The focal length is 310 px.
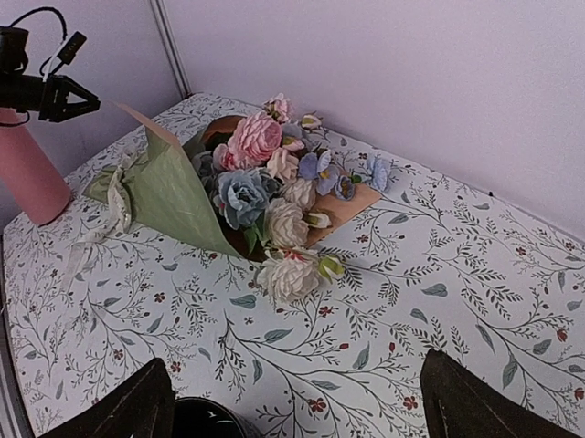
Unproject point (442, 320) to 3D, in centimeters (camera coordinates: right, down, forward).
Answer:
(16.2, 11.3, 30.2)

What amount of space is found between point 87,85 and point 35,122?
0.176 meters

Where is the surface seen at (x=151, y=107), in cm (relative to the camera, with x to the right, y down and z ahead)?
(-44.1, -34.1, 85.3)

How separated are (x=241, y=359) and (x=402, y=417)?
17.6 centimetres

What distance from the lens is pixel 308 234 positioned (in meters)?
0.414

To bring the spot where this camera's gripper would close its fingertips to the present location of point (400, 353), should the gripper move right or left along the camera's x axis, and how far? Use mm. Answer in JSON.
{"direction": "right", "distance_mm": 108}

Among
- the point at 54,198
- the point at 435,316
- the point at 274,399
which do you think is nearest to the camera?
the point at 274,399

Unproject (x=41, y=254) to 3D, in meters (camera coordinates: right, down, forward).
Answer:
(-0.503, 0.073, 0.477)

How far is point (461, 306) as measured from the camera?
12.13 inches

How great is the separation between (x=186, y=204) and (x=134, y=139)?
0.502 m

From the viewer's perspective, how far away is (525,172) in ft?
1.203

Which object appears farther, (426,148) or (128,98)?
(128,98)

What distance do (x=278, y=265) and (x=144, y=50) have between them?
0.800 metres

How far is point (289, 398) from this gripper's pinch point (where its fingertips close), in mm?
220

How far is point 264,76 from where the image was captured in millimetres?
640

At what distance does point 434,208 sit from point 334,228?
0.490 ft

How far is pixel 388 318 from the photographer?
1.039 ft

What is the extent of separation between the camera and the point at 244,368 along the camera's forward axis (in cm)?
30.1

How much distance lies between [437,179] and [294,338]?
0.326 meters

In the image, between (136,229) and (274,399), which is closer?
(274,399)

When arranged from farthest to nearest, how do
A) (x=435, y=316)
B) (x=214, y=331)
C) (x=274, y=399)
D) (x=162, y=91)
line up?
(x=162, y=91) → (x=214, y=331) → (x=435, y=316) → (x=274, y=399)

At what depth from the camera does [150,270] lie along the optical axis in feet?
1.352

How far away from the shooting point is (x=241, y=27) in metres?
0.581

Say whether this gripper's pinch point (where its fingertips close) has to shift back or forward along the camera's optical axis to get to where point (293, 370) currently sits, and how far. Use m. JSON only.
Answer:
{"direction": "forward", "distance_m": 0.200}

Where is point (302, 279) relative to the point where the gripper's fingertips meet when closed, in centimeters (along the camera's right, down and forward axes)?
(0.7, 1.4, 23.5)

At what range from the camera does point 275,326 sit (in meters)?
0.332

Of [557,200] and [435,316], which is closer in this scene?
[435,316]
